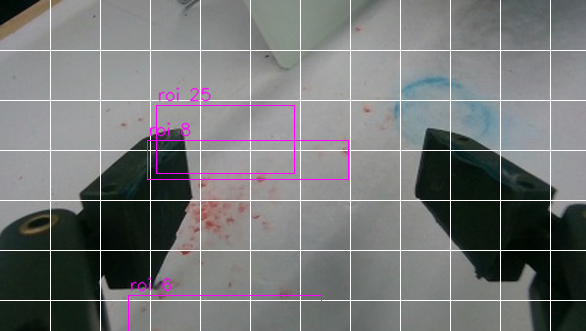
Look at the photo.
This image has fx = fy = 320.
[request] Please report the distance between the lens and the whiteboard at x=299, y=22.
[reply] 19.7 cm
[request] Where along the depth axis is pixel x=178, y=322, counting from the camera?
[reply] 13.1 cm
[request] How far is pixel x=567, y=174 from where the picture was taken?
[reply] 13.5 cm
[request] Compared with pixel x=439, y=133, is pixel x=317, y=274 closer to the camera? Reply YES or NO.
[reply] NO
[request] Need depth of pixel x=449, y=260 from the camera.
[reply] 12.6 cm
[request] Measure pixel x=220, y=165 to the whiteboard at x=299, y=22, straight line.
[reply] 10.2 cm
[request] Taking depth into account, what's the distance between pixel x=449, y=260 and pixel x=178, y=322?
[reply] 11.4 cm
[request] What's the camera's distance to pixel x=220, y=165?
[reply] 17.2 cm
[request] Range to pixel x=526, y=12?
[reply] 19.0 cm
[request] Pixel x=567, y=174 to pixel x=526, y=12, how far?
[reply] 11.2 cm
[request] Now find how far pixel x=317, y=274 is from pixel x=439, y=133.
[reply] 7.4 cm
